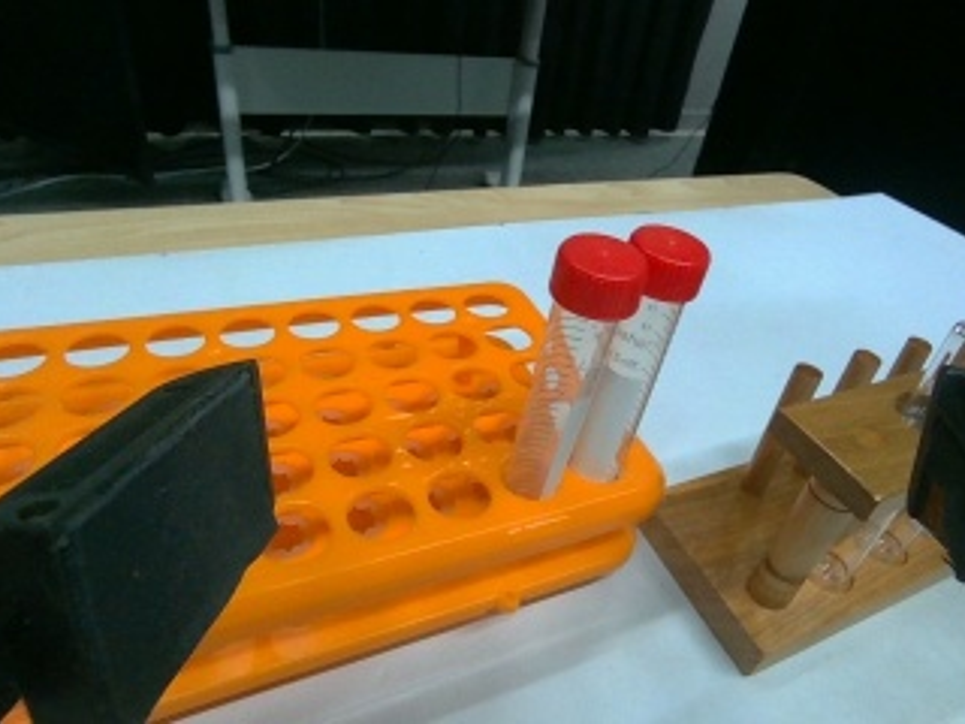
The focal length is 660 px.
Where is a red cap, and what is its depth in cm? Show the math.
Position in the image: (601, 266)
Edge pixels: (557, 266), (645, 288)
Span in the image = √((645 − 557)² + (288 − 266)²) = 91 px
Physical span ≈ 2.0 cm
Depth = focal length × physical span ÷ span in the image = 660 × 2.0 ÷ 91 = 14.5 cm
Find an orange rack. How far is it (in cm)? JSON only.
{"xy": [408, 550], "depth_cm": 16.7}
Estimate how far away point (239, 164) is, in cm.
153.1
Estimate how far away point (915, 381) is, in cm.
20.0
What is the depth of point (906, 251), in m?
0.516
